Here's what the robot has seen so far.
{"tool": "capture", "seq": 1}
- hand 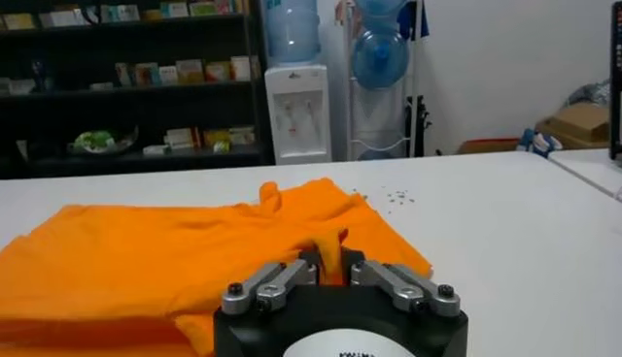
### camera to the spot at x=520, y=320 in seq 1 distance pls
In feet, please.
0.9

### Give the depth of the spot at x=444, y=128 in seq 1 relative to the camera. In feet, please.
6.3

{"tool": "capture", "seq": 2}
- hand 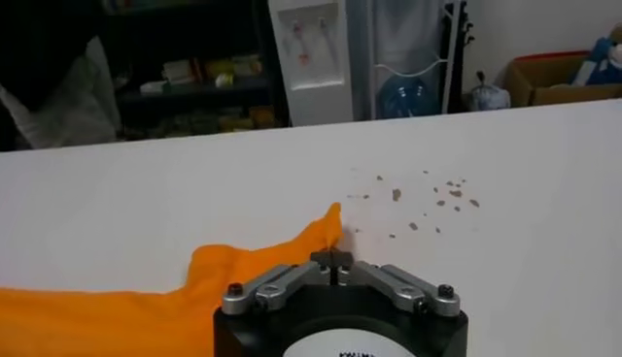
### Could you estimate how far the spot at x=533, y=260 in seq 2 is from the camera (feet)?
0.8

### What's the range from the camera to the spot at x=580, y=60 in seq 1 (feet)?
5.7

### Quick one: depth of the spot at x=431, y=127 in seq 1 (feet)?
6.3

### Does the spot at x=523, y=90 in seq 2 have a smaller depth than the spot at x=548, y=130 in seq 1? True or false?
true

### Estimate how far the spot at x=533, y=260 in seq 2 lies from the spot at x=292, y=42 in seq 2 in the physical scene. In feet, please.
4.1

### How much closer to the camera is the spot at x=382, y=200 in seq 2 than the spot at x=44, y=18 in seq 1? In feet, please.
4.4

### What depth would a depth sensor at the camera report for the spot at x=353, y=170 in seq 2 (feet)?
1.2

